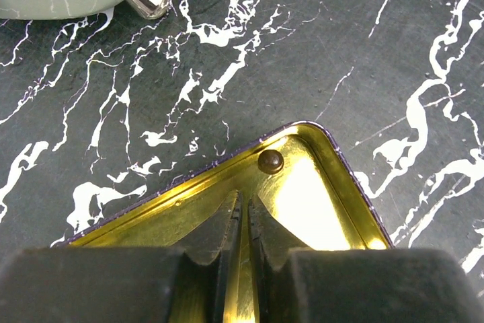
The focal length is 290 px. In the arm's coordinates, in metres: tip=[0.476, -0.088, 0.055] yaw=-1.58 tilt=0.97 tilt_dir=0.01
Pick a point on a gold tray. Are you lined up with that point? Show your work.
Gold tray: at (315, 201)
Going straight down, the gripper lands at: (245, 197)
Gap right in the picture ≈ 0.042 m
Gap up in the picture ≈ -0.003 m
Picture right, in the arm's axes = (cos(yaw), sin(yaw)) = (cos(-1.58), sin(-1.58)) = (-0.009, -1.000)
Picture up, in the arm's axes = (-sin(yaw), cos(yaw)) = (1.000, -0.009)
Move = gap right × picture right + gap up × picture up = 0.042 × (-0.009, -1.000) + (-0.003) × (1.000, -0.009) = (-0.003, -0.042) m
Target = tip + move = (0.476, -0.088) + (-0.003, -0.042) = (0.473, -0.130) m
Length of the move = √((-0.003)² + (-0.042)²) = 0.042 m
Lined up (within 0.02 m)? 0.042 ≥ 0.02, so no
